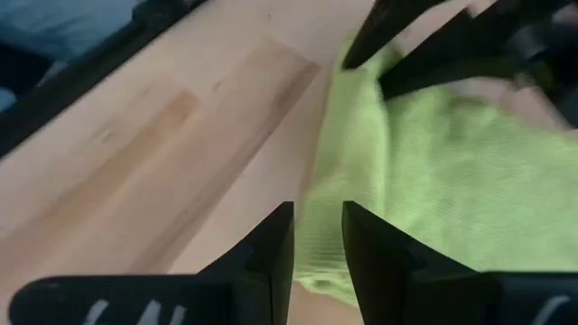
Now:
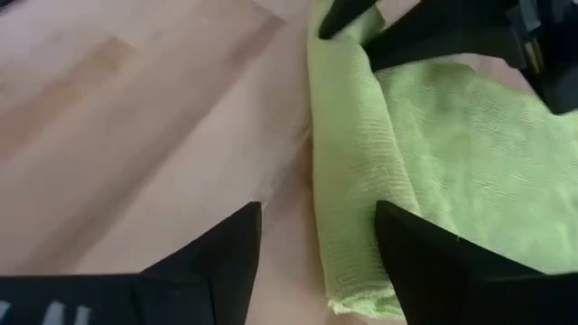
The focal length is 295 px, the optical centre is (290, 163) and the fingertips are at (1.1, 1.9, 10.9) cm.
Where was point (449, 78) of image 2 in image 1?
[467, 111]
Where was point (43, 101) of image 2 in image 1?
[136, 145]
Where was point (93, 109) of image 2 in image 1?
[170, 151]
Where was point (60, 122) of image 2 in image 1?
[147, 162]
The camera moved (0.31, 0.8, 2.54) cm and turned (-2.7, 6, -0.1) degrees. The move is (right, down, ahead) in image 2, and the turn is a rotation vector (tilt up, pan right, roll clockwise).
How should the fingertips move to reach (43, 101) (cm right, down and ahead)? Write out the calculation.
Same point in image 1: (136, 145)
Lens distortion: small
With the camera's turn undone = (136, 145) rotated by (2.7, -6, 0.1) degrees = (94, 129)
Shift in x = 94 - 43 = 51 px
Pixels from centre = 94 - 290 = -196 px
Depth = (focal length × move right - pixels from centre × move ahead) / shift = (295 × 0.31 - (-196) × 2.54) / 51 = (91.45 - (-497.84)) / 51 = 589.29 / 51 = 11.6 cm
Right of the camera = (x - centre x) × depth / focal length = (43 - 290) × 11.6 / 295 = -9.7 cm
Down from the camera = (y - centre y) × depth / focal length = (101 - 163) × 11.6 / 295 = -2.4 cm
Offset = (right, down, depth) - fingertips = (-9.7, -2.4, 11.6) - (1.1, 1.9, 10.9) = (-10.8, -4.3, 0.7) cm
Is that point where the fingertips would close? no
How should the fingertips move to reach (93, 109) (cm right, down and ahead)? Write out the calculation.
Same point in image 1: (170, 151)
Lens distortion: small
With the camera's turn undone = (170, 151) rotated by (2.7, -6, 0.1) degrees = (132, 136)
Shift in x = 132 - 93 = 39 px
Pixels from centre = 132 - 290 = -158 px
Depth = (focal length × move right - pixels from centre × move ahead) / shift = (295 × 0.31 - (-158) × 2.54) / 39 = (91.45 - (-401.32)) / 39 = 492.77 / 39 = 12.6 cm
Right of the camera = (x - centre x) × depth / focal length = (93 - 290) × 12.6 / 295 = -8.4 cm
Down from the camera = (y - centre y) × depth / focal length = (109 - 163) × 12.6 / 295 = -2.3 cm
Offset = (right, down, depth) - fingertips = (-8.4, -2.3, 12.6) - (1.1, 1.9, 10.9) = (-9.5, -4.2, 1.7) cm
Is that point where the fingertips would close? no
